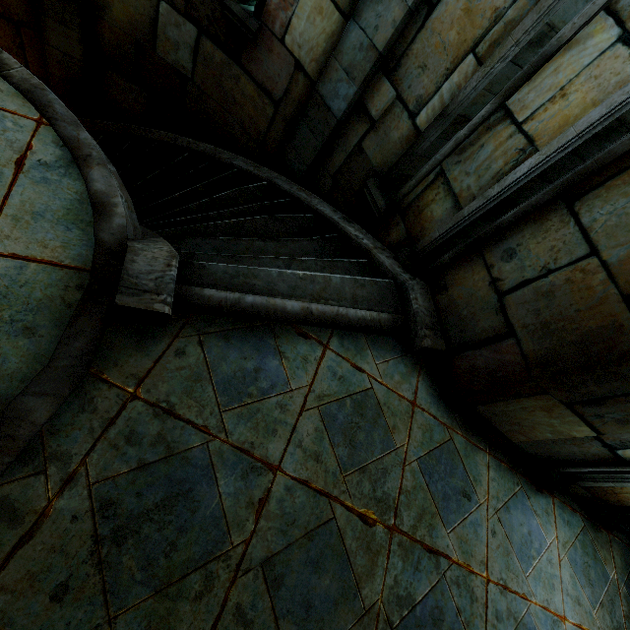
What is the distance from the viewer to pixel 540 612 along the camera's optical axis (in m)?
2.48

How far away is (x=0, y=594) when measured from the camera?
1225 mm

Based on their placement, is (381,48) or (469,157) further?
(381,48)

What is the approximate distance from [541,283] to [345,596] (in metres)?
2.38

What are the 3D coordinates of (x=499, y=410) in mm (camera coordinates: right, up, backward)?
(1532, -797, -2615)

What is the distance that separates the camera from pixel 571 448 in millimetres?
2559

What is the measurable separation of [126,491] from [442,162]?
3401 millimetres

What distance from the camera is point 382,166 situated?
3.47 m

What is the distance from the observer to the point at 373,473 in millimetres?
2234

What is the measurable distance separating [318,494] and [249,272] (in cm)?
157

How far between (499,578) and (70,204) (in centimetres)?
400

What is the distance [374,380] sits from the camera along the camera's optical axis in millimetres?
2574

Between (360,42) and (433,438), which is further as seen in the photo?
(360,42)

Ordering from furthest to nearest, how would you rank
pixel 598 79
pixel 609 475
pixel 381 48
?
pixel 381 48, pixel 609 475, pixel 598 79

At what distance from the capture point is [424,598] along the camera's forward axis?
6.77ft

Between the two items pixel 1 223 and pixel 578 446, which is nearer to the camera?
pixel 1 223

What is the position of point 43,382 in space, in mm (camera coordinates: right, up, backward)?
(-1306, -325, -1517)

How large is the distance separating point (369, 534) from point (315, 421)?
0.78 m

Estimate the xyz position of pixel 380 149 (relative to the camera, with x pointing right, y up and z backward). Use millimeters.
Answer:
(713, 1807, -3432)

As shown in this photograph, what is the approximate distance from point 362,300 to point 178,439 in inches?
69.8

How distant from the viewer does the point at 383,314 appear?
9.27 feet

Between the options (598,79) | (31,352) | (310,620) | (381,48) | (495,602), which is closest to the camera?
(31,352)

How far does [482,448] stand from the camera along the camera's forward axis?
9.49ft
